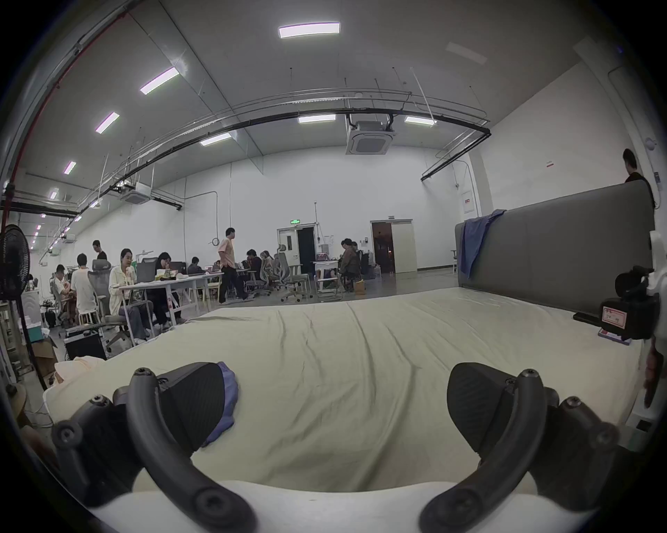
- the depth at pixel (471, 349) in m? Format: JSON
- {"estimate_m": 0.48}
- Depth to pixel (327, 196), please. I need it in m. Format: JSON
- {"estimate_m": 7.13}
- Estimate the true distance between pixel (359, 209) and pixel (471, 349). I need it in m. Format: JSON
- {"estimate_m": 7.13}
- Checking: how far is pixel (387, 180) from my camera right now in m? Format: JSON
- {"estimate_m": 7.11}
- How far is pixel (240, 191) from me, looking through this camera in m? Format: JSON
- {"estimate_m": 7.03}
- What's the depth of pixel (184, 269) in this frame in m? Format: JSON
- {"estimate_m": 6.99}
